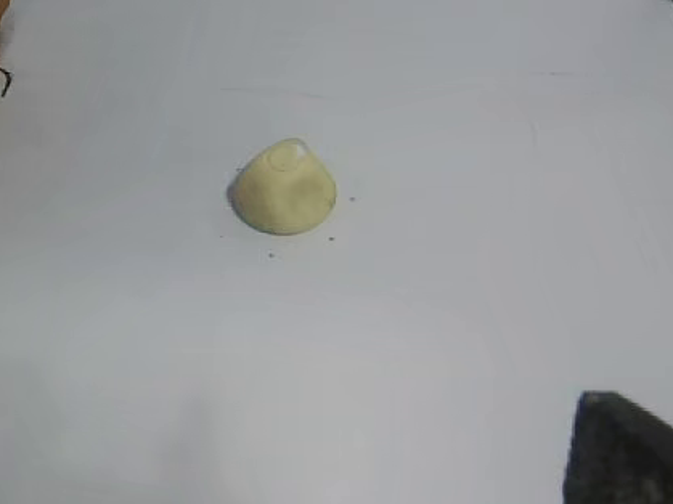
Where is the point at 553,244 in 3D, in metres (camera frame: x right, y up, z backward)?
(0.122, 0.004, -0.479)

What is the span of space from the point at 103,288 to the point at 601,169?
1.017 ft

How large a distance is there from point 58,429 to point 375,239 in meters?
0.201

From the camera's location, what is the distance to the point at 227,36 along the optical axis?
614 millimetres

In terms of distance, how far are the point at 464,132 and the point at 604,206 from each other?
10.0cm

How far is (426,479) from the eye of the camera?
377mm

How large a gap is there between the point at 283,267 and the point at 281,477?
0.127 meters

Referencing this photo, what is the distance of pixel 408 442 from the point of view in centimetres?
38.9

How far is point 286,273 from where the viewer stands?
45.6 cm

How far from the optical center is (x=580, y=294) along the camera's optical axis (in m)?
0.455

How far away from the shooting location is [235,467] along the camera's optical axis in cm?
37.6

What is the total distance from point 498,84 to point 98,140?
0.276m

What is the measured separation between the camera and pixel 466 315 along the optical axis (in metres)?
0.442

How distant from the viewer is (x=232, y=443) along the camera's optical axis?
384 millimetres

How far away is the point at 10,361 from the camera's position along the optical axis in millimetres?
410

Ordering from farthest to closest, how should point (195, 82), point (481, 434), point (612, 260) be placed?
point (195, 82)
point (612, 260)
point (481, 434)

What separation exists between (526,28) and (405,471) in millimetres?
384

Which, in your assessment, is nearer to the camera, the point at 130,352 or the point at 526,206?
the point at 130,352

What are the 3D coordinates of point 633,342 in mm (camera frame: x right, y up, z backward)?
(150, -46, -435)

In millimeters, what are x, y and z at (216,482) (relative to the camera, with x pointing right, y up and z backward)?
(-54, -104, -372)

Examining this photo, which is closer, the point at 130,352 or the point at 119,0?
the point at 130,352

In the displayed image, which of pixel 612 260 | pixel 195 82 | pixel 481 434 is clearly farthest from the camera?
pixel 195 82
